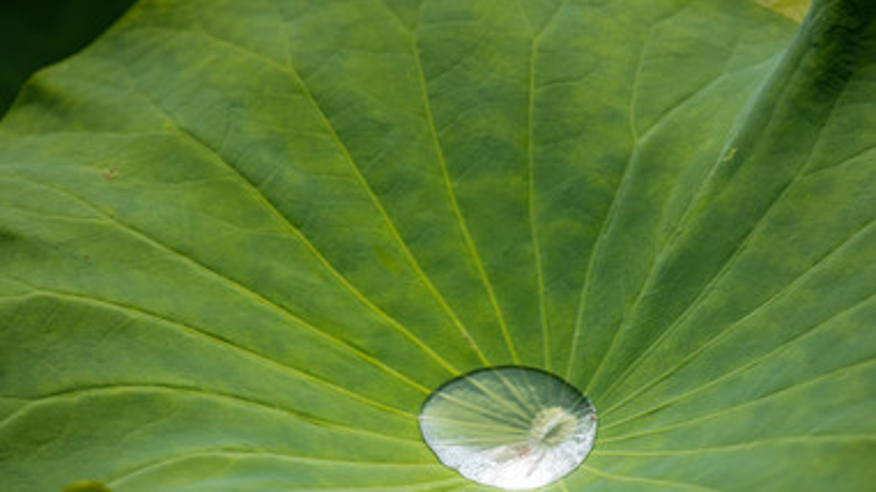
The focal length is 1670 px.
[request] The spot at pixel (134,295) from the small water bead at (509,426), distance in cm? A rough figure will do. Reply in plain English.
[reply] The 3D distance between the spot at pixel (134,295) and the small water bead at (509,426) comes to 11 cm.
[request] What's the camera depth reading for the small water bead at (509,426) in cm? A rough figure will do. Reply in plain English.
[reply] The z-distance from the camera to the small water bead at (509,426) is 48 cm.
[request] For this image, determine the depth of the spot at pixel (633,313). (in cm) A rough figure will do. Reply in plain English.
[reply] By my estimate, the spot at pixel (633,313) is 48 cm from the camera.
